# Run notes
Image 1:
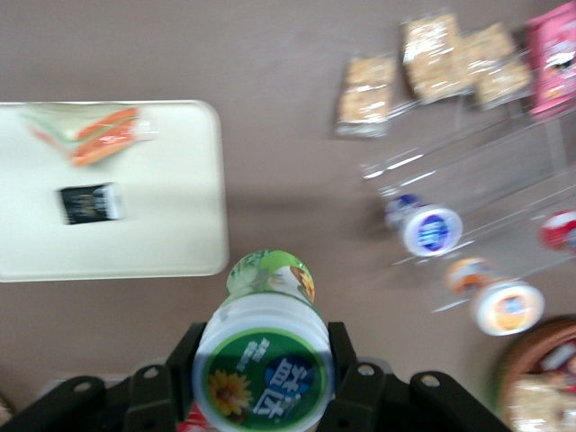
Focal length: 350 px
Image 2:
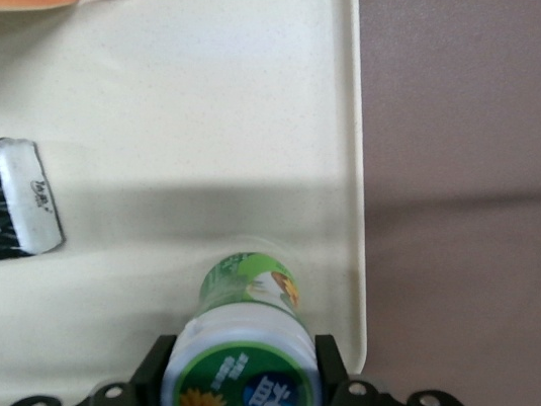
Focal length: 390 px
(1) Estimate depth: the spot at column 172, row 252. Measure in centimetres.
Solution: ~20.1 cm.
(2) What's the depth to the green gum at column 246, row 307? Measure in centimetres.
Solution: ~13.7 cm.
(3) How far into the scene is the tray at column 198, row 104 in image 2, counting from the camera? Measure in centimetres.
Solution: ~18.6 cm.
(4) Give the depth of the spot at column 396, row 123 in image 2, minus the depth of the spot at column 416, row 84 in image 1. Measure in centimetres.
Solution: -28.0 cm.
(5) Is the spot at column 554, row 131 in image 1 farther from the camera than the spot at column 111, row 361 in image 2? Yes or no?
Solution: Yes.
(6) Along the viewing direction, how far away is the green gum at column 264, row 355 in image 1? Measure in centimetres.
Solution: ~12.6 cm.
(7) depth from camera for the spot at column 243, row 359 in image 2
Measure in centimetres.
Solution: ~12.5 cm.
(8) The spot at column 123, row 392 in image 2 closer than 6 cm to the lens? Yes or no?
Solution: No.
